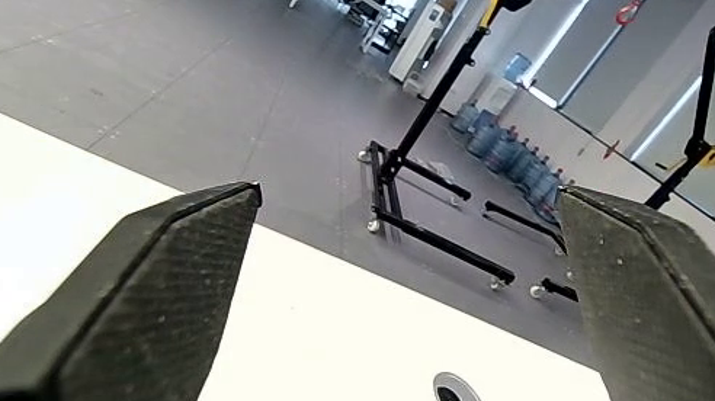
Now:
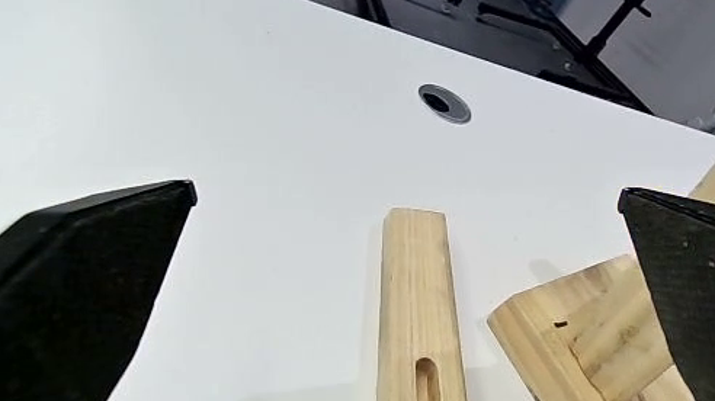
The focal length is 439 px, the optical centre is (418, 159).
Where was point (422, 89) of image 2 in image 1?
[436, 380]
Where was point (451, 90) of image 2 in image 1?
[467, 382]
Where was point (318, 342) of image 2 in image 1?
out of view
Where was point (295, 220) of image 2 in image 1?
out of view
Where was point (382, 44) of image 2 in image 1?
[402, 314]
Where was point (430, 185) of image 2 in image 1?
out of view
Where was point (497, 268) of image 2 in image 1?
out of view
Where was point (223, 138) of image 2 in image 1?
out of view
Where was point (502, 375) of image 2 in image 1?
out of view
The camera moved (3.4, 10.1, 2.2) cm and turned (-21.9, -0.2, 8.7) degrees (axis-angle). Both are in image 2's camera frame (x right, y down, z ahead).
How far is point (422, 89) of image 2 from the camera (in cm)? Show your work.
In image 1: (436, 380)
Lens distortion: small
Without the rotation = (436, 380) rotated by (21.9, 0.2, -8.7) degrees = (453, 192)
Shift in y = 192 − 89 = 103 px
Pixels from centre = 192 − 159 = 33 px
Depth = (focal length × move down − pixels from centre × move ahead) ÷ shift = (439 × 10.1 − 33 × 2.2) ÷ 103 = (4433.9 − 72.6) ÷ 103 = 4361.3 ÷ 103 = 42.3 cm
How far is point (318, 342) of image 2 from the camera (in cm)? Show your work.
In image 1: out of view, so can't triangulate
Depth ≈ 20.5 cm
